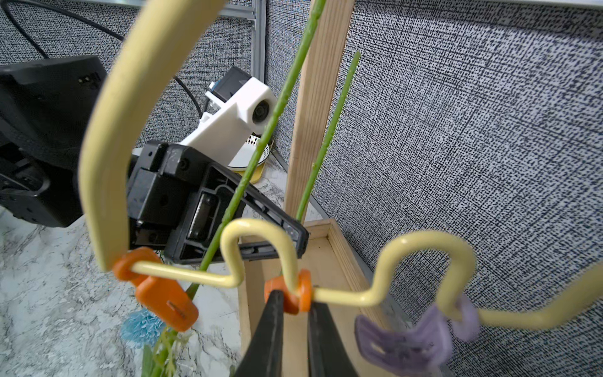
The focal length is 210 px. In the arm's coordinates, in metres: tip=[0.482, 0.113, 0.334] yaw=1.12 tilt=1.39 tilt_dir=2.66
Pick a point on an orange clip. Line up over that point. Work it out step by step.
Orange clip: at (162, 296)
Where the gripper would land: (295, 303)
Offset right in the picture: about -0.069 m
Offset up in the picture: about 0.011 m
Picture right, in the arm's axes = (cos(yaw), sin(yaw)) = (cos(1.12), sin(1.12)) = (0.436, 0.900)
Picture up, in the arm's axes = (-sin(yaw), cos(yaw)) = (-0.900, 0.436)
Move = offset right * picture right + offset up * picture up = -0.069 * (0.436, 0.900) + 0.011 * (-0.900, 0.436) = (-0.040, -0.057) m
Goal = tip + move = (0.482, 0.113) + (-0.040, -0.057) = (0.442, 0.056) m
Length of the move = sqrt((-0.040)^2 + (-0.057)^2) = 0.070 m
Lined up before the move (within 0.02 m)? 0.070 >= 0.02, so no
